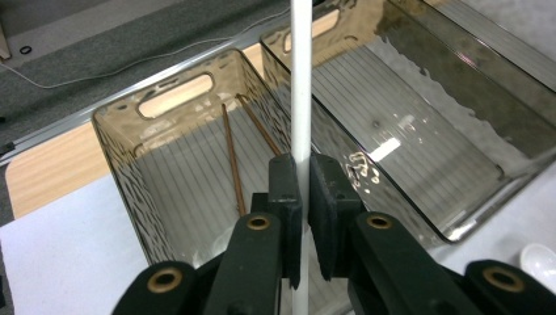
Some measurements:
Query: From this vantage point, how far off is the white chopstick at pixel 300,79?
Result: Roughly 0.088 m from the viewpoint.
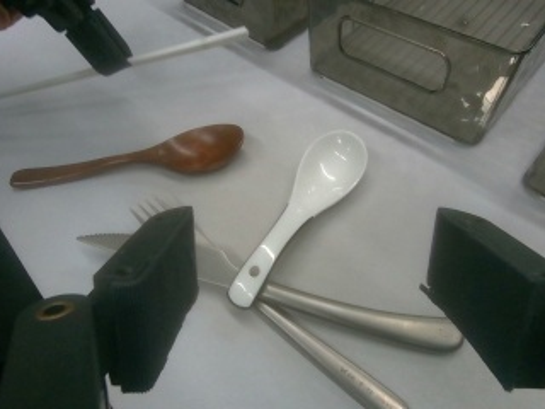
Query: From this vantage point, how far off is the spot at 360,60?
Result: Roughly 0.269 m from the viewpoint.
